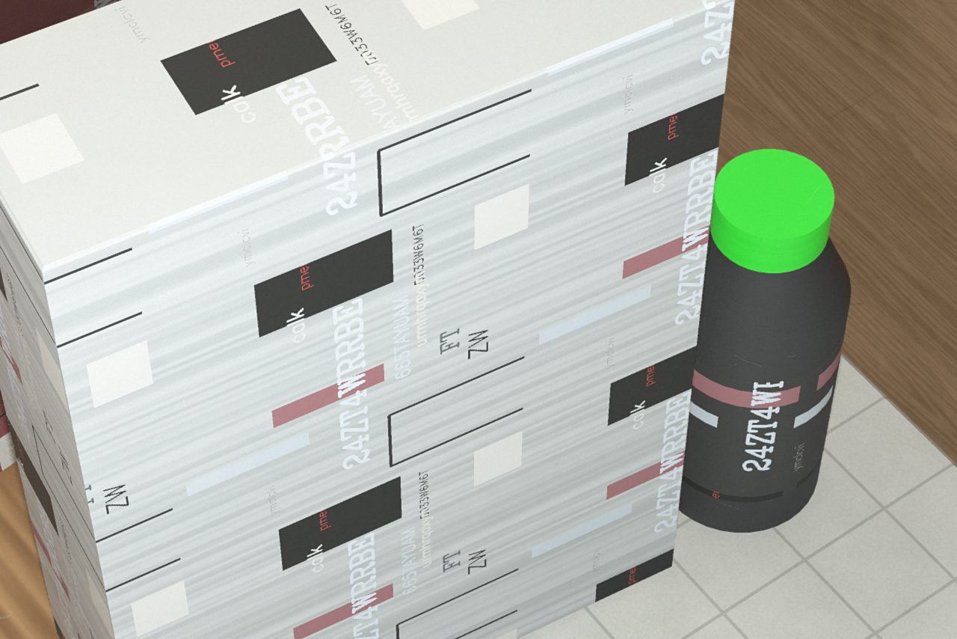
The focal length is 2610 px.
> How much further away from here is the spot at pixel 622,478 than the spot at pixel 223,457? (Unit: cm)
~9.5 cm.
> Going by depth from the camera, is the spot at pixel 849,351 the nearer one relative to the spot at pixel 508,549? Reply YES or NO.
NO.
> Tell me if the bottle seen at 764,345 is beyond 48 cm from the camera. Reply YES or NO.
YES.
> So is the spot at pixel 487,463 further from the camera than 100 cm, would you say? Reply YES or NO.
NO.
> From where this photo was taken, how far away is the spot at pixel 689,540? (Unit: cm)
~72.6 cm.
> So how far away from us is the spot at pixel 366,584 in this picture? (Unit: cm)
~64.5 cm.
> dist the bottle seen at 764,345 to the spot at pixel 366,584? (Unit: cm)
~11.8 cm.
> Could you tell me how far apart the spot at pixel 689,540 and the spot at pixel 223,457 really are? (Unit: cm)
~19.1 cm.
